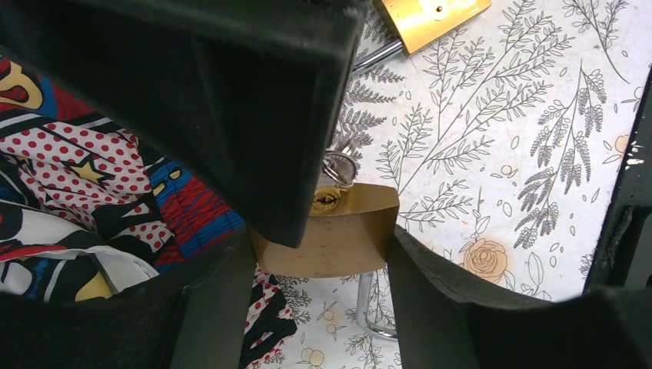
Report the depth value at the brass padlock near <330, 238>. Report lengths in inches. About 5 in
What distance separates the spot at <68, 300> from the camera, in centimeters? About 15 cm
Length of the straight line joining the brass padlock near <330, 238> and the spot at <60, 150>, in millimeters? About 142 mm
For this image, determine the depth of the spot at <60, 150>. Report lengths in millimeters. About 159 mm
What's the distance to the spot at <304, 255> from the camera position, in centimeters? About 12 cm
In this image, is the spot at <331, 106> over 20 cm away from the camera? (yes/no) No
